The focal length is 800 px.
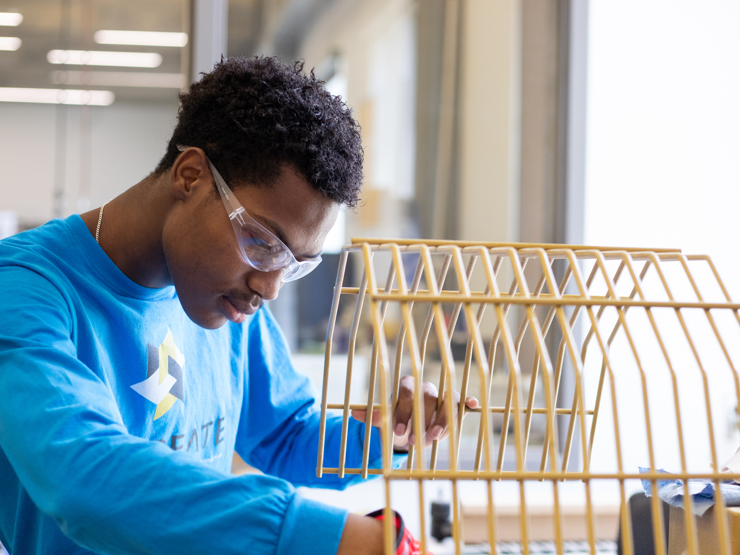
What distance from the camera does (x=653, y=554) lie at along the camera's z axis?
107 centimetres

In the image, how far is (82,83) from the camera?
2.98 metres

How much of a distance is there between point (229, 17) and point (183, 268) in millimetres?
2227

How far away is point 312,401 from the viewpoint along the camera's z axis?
4.58 feet

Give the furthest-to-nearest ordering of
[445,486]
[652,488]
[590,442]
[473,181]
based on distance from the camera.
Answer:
[473,181], [445,486], [590,442], [652,488]

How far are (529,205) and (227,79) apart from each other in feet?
6.82

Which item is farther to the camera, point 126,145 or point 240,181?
point 126,145

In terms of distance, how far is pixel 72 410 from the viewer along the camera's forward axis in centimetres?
75

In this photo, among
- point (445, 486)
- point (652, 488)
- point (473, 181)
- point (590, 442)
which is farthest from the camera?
point (473, 181)

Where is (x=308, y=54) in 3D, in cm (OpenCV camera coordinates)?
(-24, -86, 317)

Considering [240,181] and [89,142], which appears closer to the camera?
[240,181]

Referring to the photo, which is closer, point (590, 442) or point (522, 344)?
point (590, 442)

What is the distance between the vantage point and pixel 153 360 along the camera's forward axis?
1114 mm

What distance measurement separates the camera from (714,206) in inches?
113

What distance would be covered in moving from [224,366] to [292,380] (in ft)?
0.57

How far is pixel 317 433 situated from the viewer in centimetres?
134

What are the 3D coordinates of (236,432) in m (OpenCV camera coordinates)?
(-0.23, 0.27, 1.38)

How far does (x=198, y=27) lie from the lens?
2.78 m

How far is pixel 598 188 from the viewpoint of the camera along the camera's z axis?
287 cm

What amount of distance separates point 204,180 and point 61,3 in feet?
7.51

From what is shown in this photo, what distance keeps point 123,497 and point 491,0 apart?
2.79m

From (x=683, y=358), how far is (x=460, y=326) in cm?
81

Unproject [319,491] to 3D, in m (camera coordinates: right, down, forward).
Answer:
(-0.17, 0.72, 2.67)
